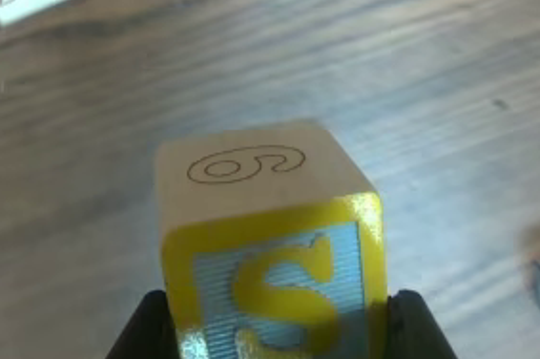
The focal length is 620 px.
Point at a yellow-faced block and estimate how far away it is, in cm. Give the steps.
Location: (271, 212)
Opposite edges: (164, 277), (382, 241)
Span in the image = √((382 - 164)² + (277 - 241)²) = 221 px
Actual span ≈ 2.9 cm
Depth = focal length · actual span / span in the image = 620 · 2.9 / 221 = 8.1 cm
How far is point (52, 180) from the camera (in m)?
0.240
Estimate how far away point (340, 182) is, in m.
0.086
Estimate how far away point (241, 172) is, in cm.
9.3
